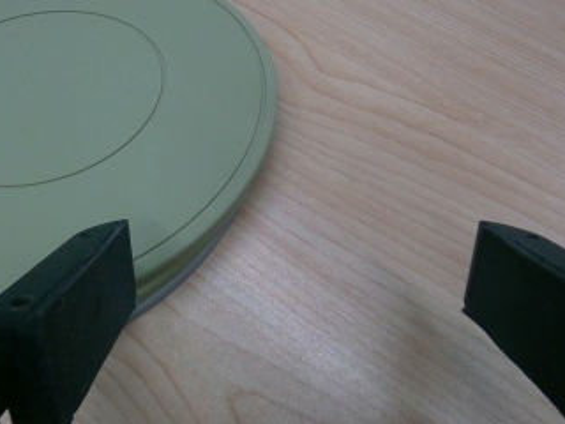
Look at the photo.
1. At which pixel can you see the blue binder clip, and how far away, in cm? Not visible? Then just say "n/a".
n/a
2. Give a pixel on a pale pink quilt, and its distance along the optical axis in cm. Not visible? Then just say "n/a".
n/a
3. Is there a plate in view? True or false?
True
